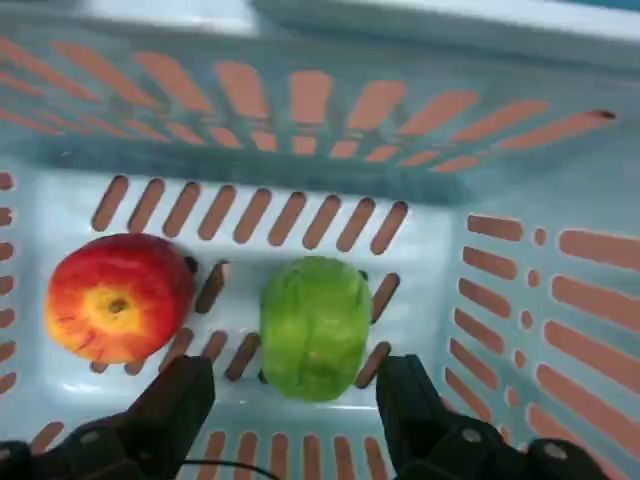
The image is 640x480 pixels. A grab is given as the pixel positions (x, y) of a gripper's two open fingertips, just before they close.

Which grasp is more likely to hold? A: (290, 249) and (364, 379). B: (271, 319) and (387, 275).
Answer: A

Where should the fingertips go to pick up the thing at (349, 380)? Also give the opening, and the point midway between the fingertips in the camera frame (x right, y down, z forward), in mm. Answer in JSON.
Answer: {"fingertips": [[241, 337], [390, 314]], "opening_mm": 83, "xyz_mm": [-4, 45, 212]}

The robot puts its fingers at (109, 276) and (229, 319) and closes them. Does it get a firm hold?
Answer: No

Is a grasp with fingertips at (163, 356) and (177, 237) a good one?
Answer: Yes

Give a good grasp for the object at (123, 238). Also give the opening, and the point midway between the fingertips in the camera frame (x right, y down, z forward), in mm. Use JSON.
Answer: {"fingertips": [[85, 223], [178, 353]], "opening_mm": 88, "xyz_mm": [-105, 26, 213]}

